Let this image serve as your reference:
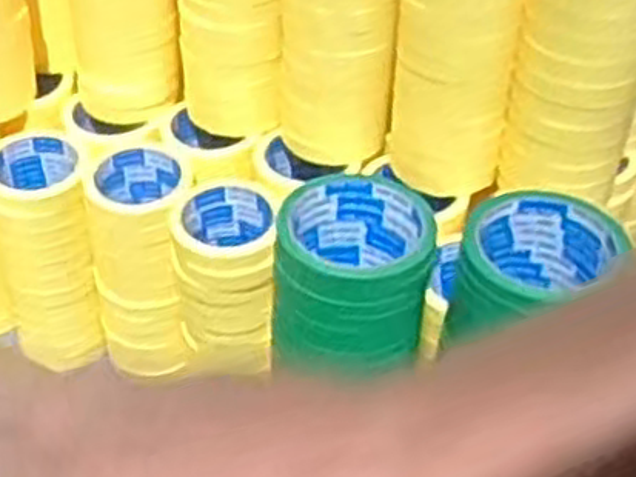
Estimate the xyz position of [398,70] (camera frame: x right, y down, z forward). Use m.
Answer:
(0.065, -0.139, 0.845)

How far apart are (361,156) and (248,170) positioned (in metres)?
0.101

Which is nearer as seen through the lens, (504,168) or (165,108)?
(504,168)

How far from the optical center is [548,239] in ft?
2.087

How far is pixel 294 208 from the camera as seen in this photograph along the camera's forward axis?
0.619m

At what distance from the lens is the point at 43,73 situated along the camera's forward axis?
3.159ft

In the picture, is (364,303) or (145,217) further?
(145,217)

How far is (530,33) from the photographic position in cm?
78.6

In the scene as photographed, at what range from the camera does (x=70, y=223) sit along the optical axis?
3.017ft

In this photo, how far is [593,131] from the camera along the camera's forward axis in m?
0.813

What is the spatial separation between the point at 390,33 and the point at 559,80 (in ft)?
0.450

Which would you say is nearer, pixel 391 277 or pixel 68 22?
pixel 391 277

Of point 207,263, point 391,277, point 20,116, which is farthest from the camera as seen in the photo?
point 20,116

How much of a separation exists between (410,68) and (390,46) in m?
0.025

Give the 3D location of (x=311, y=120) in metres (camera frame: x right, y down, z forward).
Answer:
(-0.006, -0.103, 0.888)

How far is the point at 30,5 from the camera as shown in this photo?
907 mm

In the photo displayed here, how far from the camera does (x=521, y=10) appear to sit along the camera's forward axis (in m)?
0.780

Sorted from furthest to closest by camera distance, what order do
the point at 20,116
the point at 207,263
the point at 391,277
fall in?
the point at 20,116 → the point at 207,263 → the point at 391,277

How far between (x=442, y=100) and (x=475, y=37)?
0.063 m

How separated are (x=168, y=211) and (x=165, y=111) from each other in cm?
15.0

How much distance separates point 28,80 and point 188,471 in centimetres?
77.2

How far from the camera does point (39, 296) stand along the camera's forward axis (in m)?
0.983

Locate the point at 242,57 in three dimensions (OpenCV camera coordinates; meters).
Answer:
(-0.067, -0.159, 0.893)
